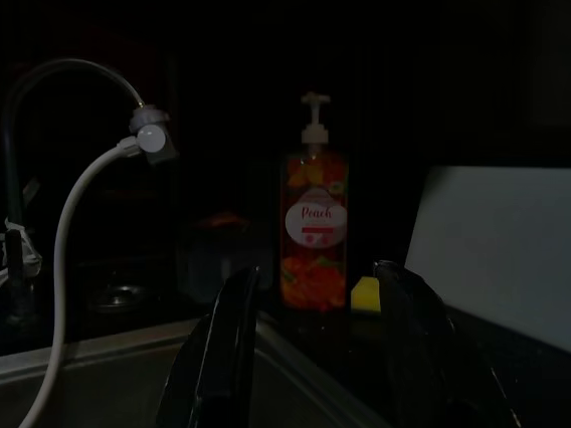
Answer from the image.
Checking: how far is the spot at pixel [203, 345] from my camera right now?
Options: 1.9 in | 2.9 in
2.9 in
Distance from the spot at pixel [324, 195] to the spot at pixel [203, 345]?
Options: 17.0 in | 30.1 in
17.0 in
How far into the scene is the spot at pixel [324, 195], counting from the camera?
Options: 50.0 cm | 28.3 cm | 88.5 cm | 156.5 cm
50.0 cm
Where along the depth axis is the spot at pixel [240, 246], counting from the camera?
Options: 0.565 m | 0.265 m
0.565 m
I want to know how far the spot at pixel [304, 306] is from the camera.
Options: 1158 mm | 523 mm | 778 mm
523 mm
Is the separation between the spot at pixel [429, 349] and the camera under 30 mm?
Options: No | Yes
No
